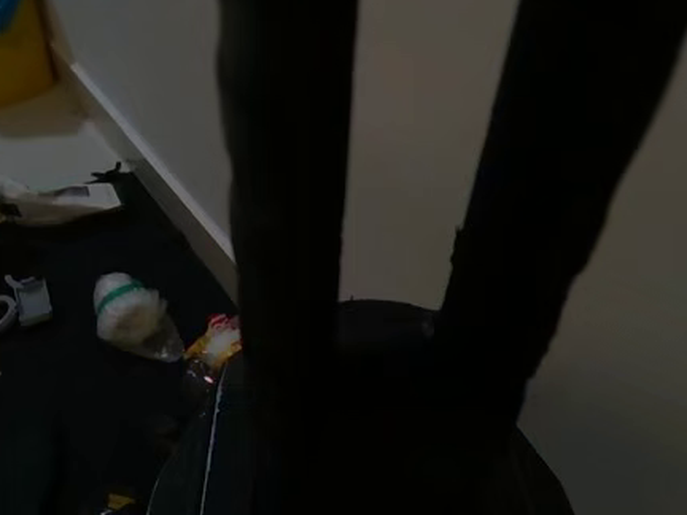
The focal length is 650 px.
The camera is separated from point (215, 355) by 75.3 centimetres.
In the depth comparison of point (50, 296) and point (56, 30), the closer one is point (50, 296).
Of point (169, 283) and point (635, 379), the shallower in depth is point (635, 379).
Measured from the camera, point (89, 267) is 87.2 centimetres away.
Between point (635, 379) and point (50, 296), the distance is 70.5 centimetres.
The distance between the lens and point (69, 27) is 100.7 centimetres.
